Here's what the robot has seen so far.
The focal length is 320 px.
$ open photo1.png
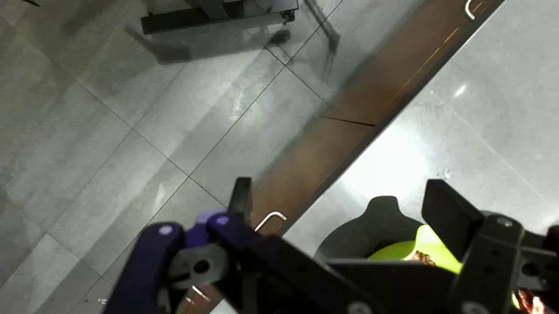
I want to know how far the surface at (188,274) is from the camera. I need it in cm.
11.1 cm
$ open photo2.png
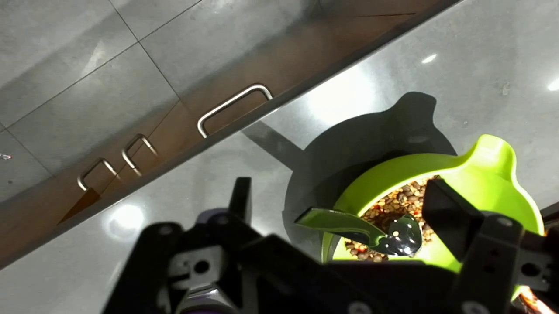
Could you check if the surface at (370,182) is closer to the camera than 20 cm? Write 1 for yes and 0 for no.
0
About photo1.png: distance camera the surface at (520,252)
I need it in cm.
9.7 cm
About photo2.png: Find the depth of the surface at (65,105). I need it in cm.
111.8 cm
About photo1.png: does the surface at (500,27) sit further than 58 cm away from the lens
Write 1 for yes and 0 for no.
0
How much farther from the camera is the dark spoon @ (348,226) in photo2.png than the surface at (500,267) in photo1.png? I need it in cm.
15.5 cm
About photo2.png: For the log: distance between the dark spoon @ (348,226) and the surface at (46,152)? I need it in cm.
130.7 cm
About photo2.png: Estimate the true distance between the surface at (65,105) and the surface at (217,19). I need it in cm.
60.4 cm
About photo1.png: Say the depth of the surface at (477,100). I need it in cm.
39.1 cm
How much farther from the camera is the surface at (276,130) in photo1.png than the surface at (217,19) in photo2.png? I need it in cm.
22.0 cm
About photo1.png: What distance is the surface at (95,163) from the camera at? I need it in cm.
128.8 cm
